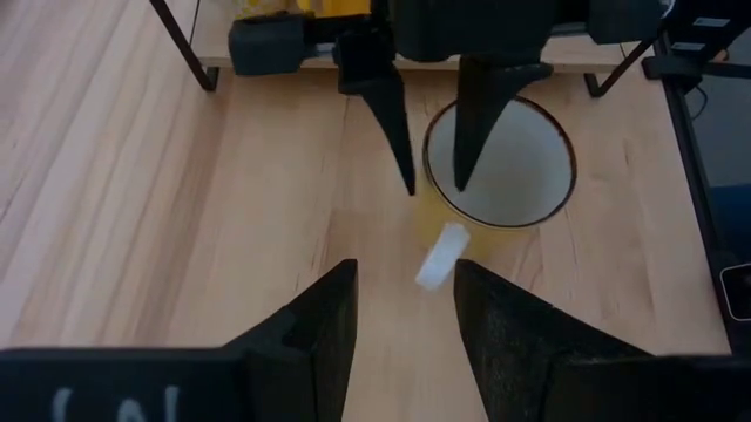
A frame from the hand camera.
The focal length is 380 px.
> Where's the yellow mug at <518, 192> relative to the claw, left or right?
right
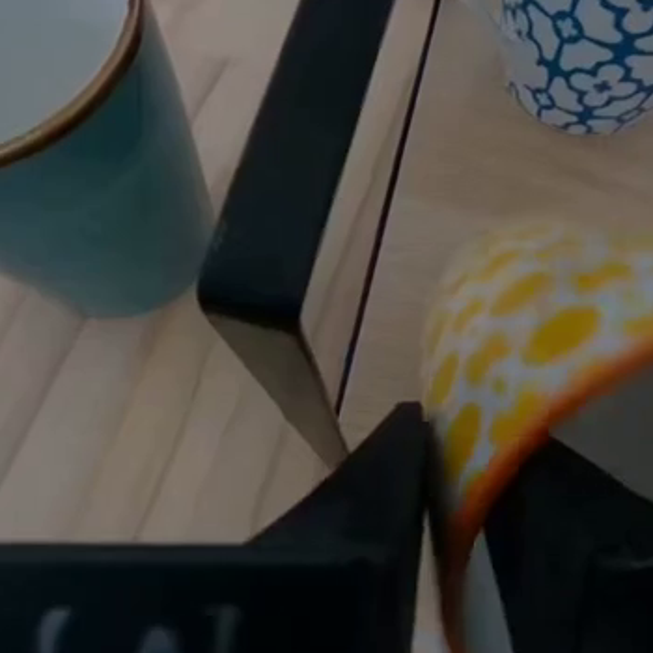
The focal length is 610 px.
> Where's the yellow-patterned mug at <568, 351> relative to the claw, left or right?
right
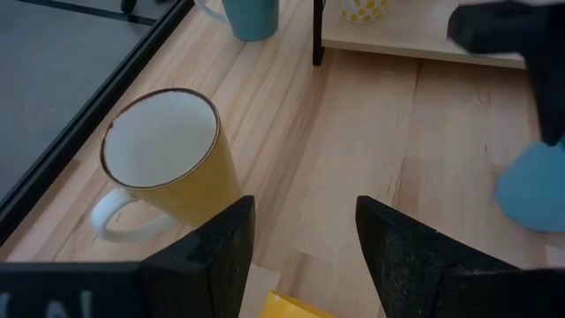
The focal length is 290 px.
> Where's the blue mug at <252, 14> relative to the claw, left or right?
left
